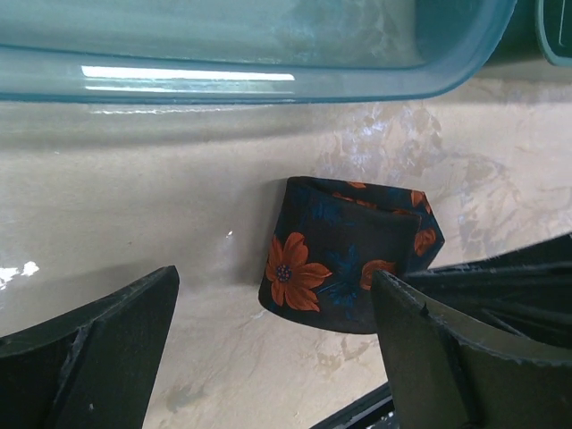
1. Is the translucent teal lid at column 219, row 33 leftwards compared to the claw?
yep
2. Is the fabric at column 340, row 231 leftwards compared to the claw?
nope
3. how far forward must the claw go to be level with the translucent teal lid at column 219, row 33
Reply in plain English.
About 10.5 centimetres.
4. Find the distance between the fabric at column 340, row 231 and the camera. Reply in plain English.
Close to 16.8 centimetres.
